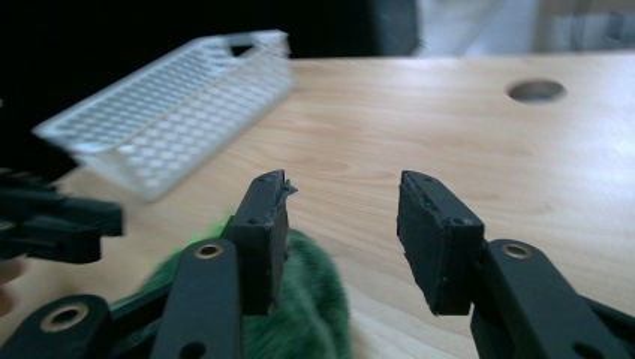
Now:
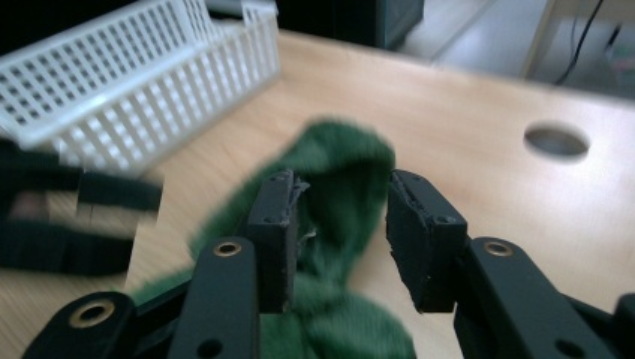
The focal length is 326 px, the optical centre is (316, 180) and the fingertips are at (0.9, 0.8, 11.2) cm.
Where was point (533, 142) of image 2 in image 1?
[518, 97]
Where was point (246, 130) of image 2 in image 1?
[268, 134]
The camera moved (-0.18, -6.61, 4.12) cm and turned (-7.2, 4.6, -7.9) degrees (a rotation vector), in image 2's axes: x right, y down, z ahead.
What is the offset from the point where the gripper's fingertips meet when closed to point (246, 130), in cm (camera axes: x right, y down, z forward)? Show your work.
Match in image 1: (268, 134)
Lens distortion: small
Corrected for the turn = (268, 134) rotated by (7.2, -4.6, 7.9) degrees = (249, 82)
Shift in y = 82 - 130 = -48 px
Pixels from centre = 82 - 180 = -98 px
Depth = (focal length * move down - pixels from centre * move ahead) / shift = (326 * (-6.61) - (-98) * 4.12) / (-48) = (-2154.86 - (-403.76)) / (-48) = -1751.1 / (-48) = 36.5 cm
Right of the camera = (x - centre x) * depth / focal length = (246 - 316) * 36.5 / 326 = -7.8 cm
Down from the camera = (y - centre y) * depth / focal length = (130 - 180) * 36.5 / 326 = -5.6 cm
From the fingertips = (right, down, depth) - fingertips = (-7.8, -5.6, 36.5) - (0.9, 0.8, 11.2) = (-8.7, -6.4, 25.3) cm
Between the fingers? no
